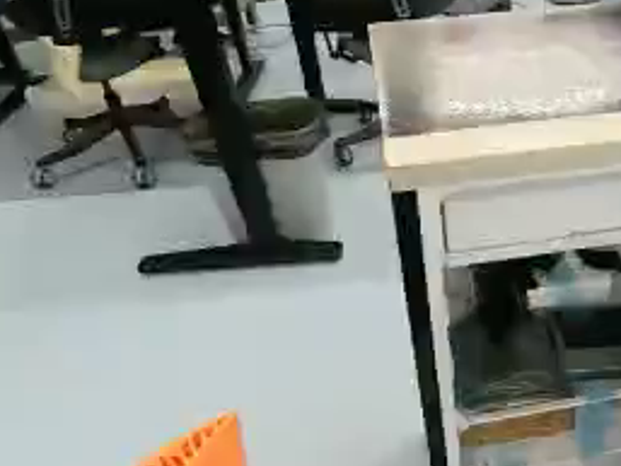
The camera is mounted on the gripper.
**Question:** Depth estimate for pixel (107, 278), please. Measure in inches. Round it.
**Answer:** roughly 65 in

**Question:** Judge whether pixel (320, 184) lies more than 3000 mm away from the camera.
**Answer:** nope

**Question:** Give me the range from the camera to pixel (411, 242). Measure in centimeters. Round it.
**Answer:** roughly 45 cm

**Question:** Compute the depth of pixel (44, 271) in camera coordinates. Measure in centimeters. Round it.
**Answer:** roughly 174 cm

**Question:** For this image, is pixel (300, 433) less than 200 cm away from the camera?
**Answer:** yep

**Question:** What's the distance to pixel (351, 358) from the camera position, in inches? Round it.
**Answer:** roughly 49 in

